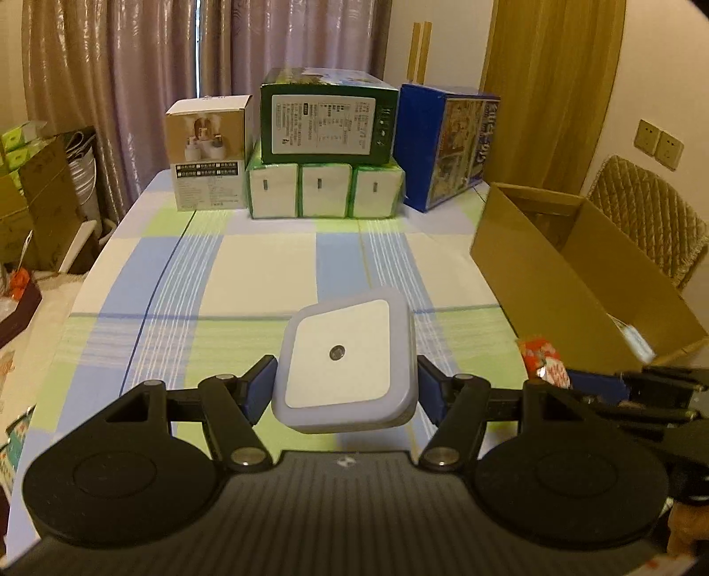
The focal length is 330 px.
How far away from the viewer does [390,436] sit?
0.274 meters

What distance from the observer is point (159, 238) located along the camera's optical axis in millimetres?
474

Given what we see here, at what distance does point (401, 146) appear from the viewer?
563 mm

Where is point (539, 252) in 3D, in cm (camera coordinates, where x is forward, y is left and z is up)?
(33.5, -22.3, 3.2)

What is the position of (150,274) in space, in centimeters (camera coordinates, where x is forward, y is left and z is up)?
(40.9, 27.6, 0.9)

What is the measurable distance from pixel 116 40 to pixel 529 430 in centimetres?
170.8

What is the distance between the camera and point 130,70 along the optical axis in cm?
100.0

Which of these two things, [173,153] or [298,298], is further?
[173,153]

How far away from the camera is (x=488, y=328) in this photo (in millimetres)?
396

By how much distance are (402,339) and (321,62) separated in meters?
1.490

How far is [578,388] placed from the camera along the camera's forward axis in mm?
172

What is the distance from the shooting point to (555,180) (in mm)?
858

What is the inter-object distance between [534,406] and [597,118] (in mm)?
1112

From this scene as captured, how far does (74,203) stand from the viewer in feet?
3.249

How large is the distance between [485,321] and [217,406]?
1.279ft

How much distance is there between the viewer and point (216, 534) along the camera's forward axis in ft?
0.125

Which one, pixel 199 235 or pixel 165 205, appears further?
pixel 165 205

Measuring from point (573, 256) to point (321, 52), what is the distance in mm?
1293

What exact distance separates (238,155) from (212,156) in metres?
0.043

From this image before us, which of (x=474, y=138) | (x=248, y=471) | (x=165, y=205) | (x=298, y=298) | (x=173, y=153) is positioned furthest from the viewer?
(x=474, y=138)

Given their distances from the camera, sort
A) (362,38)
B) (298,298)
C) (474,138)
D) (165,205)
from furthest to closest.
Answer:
1. (362,38)
2. (474,138)
3. (165,205)
4. (298,298)

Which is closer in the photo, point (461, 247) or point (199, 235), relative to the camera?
point (199, 235)

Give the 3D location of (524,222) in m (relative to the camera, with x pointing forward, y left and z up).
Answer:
(0.361, -0.220, 0.072)
